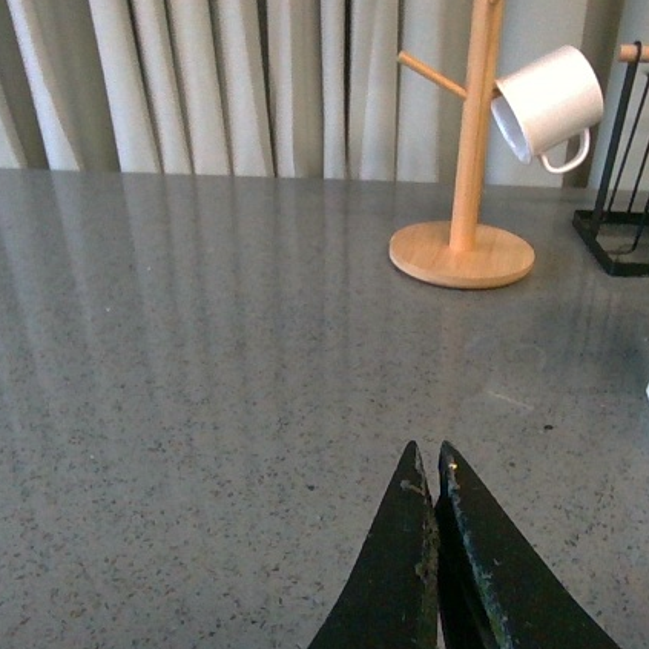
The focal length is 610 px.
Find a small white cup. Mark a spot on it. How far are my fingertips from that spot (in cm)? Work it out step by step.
Where the fingertips would meet: pixel (416, 451), depth ≈ 10.2 cm
Small white cup: pixel (546, 106), depth ≈ 45.6 cm
Forward = object depth − fingertip depth = 45.6 − 10.2 = 35.4 cm
Right of the fingertips ≈ 12.9 cm
Down from the fingertips ≈ -18.3 cm
Straight-line distance = √(forward² + right² + down²) = √(35.4² + 12.9² + (-18.3)²) = 41.9 cm
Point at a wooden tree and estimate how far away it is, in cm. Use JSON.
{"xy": [465, 129], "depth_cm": 48.2}
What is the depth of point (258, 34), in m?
0.667
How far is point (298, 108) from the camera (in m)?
0.704
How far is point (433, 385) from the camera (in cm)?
37.8
